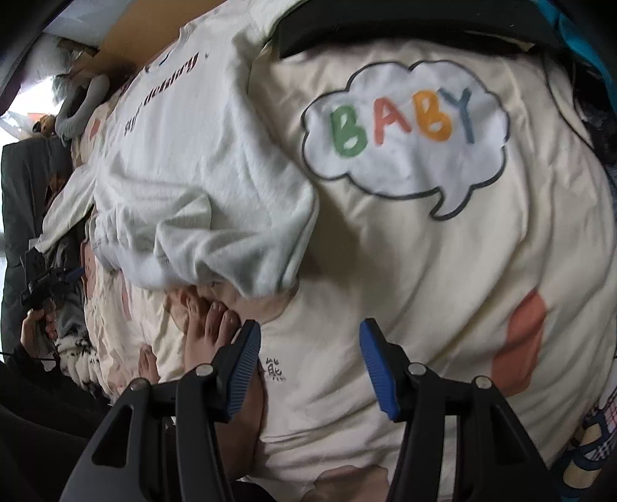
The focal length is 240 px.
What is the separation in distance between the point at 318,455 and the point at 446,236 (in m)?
0.23

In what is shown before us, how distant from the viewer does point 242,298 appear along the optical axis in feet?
0.75

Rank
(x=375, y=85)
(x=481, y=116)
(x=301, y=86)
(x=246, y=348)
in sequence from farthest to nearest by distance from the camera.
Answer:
(x=301, y=86)
(x=375, y=85)
(x=481, y=116)
(x=246, y=348)

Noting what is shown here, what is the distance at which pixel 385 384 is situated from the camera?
7.6 cm

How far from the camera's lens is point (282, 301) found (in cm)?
20.4

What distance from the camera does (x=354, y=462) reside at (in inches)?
6.50

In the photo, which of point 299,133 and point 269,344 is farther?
point 269,344

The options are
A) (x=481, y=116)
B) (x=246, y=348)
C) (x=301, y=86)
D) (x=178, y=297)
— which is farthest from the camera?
(x=178, y=297)

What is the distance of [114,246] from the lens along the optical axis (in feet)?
0.94

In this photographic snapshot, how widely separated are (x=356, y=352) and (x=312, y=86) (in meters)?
0.23

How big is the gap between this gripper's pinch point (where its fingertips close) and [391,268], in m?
0.07

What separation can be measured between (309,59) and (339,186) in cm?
14.7

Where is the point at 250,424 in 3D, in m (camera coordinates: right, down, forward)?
(-0.067, 0.179, 0.209)

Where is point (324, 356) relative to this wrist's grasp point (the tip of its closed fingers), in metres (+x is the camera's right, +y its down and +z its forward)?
(0.009, 0.040, 0.050)

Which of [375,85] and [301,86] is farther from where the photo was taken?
[301,86]

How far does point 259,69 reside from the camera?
189 mm

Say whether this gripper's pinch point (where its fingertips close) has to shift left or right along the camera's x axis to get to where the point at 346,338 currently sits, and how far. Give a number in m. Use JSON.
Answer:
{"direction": "right", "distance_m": 0.025}

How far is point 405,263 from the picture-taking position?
0.506ft

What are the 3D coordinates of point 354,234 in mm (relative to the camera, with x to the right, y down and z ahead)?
(31, -19, 167)

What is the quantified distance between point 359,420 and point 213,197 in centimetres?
24.6

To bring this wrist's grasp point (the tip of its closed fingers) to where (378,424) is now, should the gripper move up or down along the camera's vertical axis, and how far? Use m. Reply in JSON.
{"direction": "down", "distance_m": 0.096}

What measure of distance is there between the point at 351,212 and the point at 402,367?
0.12 meters

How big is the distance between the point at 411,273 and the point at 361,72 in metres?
0.18

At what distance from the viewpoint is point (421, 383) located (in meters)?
0.07

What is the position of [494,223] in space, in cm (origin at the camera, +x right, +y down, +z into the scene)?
(12.7, -2.6, 12.6)

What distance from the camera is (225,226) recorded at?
0.20 m
